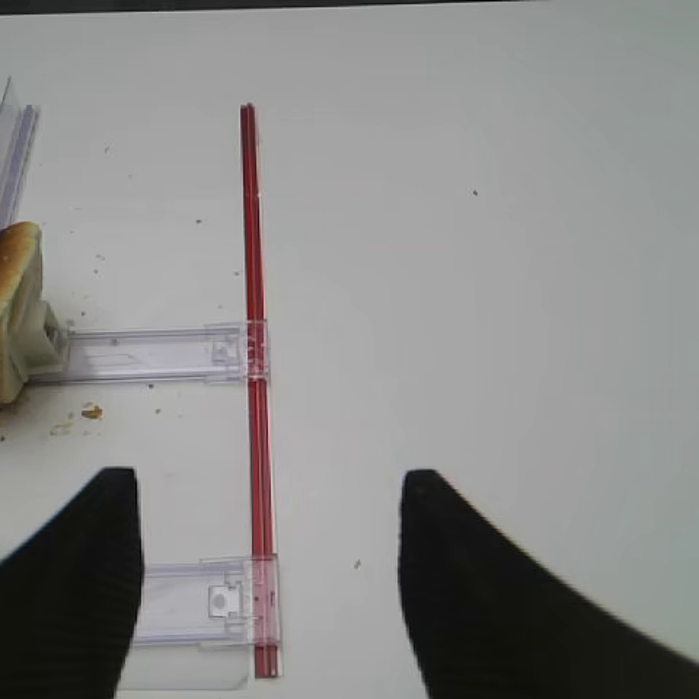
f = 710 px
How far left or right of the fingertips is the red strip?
left by 0.3 centimetres

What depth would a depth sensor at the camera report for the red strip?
33.7 centimetres

